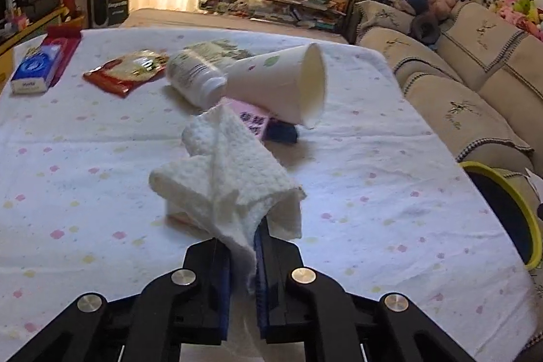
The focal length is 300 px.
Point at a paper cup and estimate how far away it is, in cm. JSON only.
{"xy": [284, 81], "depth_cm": 25.0}
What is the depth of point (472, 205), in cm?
27.0
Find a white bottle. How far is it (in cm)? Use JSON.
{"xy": [192, 75], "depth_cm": 31.0}
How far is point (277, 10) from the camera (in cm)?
238.2
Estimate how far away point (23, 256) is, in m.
0.166
